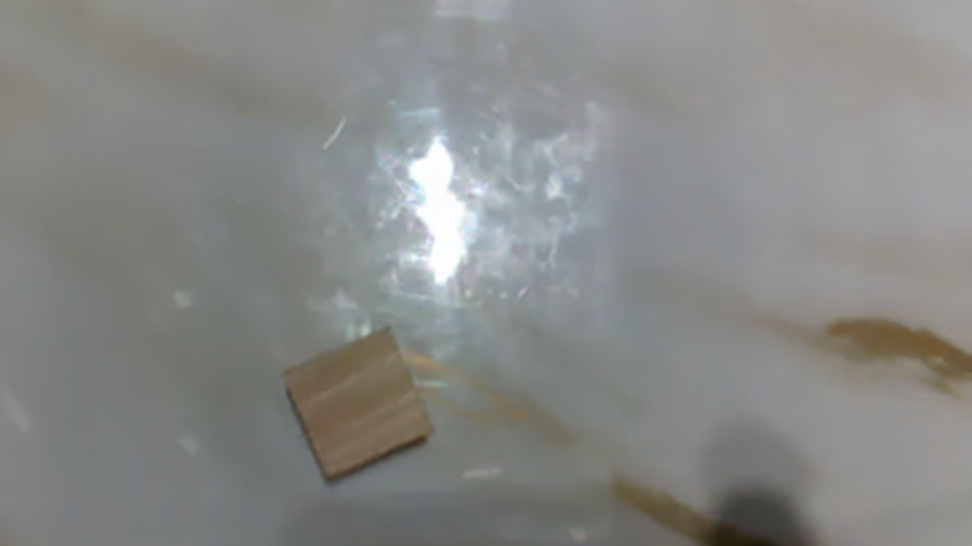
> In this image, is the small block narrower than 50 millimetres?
yes
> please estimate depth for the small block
335 millimetres
